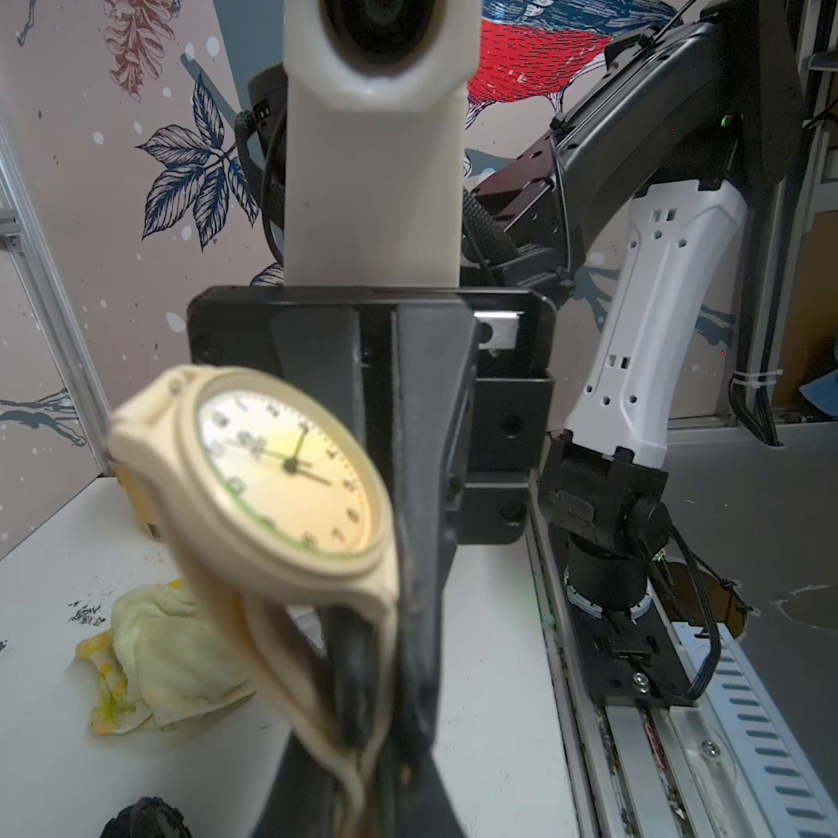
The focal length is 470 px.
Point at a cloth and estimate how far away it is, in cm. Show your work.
Location: (167, 667)
Edge pixels: (130, 591), (176, 721)
Size in pixels = sqrt((176 - 130)**2 + (721 - 591)**2) = 138 px
Physical size ~ 11.0 cm
Depth = focal length * physical size / size in pixels = 470 * 11.0 / 138 = 37.5 cm
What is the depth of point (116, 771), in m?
0.372
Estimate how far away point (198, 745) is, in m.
0.379
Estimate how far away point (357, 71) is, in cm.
8.9
